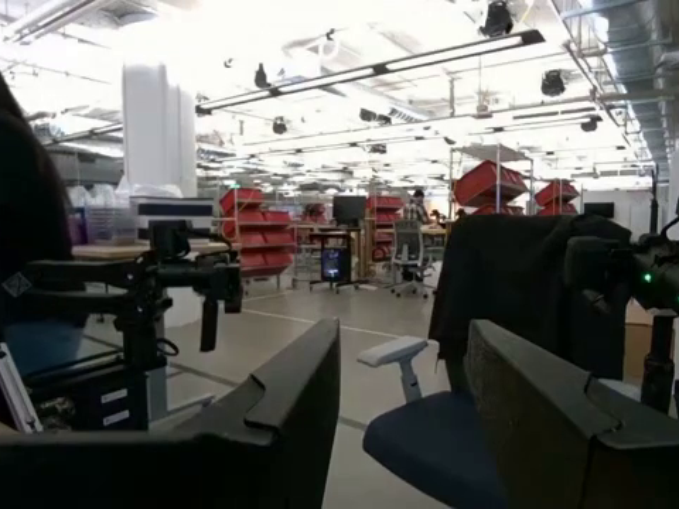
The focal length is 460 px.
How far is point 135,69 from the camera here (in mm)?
3882

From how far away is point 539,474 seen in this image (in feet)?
0.231

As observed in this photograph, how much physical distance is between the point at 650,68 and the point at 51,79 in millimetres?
5943

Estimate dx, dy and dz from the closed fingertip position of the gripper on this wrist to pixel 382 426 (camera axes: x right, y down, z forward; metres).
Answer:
(0.087, 0.385, 0.962)

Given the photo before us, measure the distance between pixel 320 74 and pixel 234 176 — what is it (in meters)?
1.676

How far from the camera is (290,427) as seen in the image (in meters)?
0.061

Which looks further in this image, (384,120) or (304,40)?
(384,120)

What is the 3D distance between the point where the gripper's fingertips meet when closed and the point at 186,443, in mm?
78

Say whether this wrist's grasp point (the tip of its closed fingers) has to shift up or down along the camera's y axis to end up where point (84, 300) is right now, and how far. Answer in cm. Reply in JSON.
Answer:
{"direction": "down", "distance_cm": 6.6}

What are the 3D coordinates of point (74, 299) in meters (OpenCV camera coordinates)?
(-0.490, 0.083, 0.872)

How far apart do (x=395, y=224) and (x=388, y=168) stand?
75.5 centimetres

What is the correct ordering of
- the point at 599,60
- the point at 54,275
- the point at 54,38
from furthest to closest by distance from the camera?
1. the point at 54,38
2. the point at 599,60
3. the point at 54,275

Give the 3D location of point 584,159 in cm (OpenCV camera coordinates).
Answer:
(268.6, -104.5, 485.3)

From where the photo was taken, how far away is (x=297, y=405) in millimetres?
66

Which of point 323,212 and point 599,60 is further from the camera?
point 323,212

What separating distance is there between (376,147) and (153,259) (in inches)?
197.68

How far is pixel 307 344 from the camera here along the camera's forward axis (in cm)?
9.0

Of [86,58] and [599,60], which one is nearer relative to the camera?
[599,60]

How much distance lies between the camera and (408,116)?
5384 mm

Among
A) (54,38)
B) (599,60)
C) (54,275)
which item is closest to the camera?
(54,275)

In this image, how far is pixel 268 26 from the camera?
14.678 feet

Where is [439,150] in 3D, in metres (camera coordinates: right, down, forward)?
(1.243, -1.288, 5.633)

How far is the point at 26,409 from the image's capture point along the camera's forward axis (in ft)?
2.195

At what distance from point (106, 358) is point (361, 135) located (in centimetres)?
508.1

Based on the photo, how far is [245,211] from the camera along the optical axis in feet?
17.742

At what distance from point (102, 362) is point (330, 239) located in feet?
16.308

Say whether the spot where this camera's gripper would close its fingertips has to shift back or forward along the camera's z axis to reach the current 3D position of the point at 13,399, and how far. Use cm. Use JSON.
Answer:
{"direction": "forward", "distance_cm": 55.9}
